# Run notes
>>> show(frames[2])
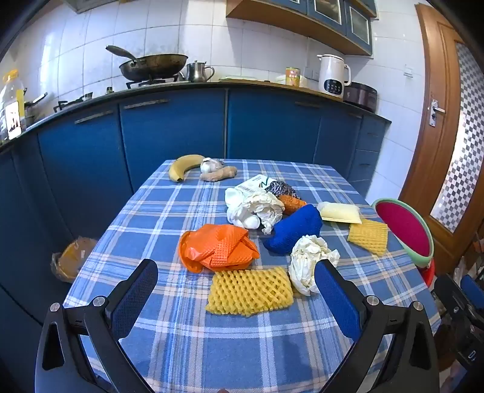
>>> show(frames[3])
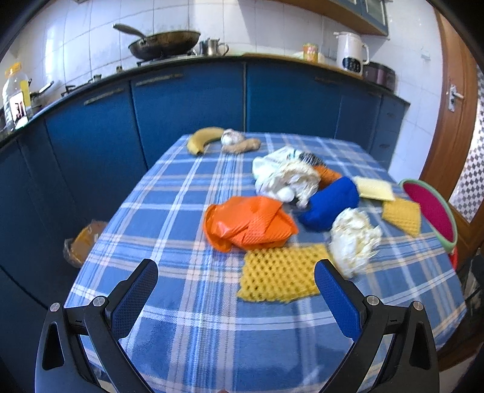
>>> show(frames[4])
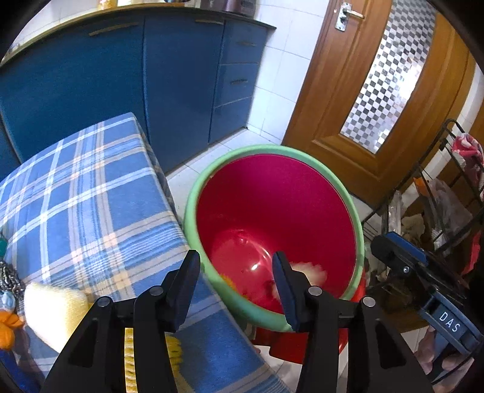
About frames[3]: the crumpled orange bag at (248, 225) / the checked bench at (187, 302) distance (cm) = 9.3
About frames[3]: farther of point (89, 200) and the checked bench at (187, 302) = point (89, 200)
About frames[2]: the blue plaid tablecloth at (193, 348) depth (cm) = 13.9
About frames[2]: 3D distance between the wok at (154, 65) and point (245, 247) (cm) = 77.6
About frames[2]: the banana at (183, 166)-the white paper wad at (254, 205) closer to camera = white paper wad
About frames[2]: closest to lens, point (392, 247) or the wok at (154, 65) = point (392, 247)
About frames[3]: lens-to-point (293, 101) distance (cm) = 62.6
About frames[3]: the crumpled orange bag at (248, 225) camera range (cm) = 17.3
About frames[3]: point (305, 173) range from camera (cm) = 21.3
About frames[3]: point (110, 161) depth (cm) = 55.0
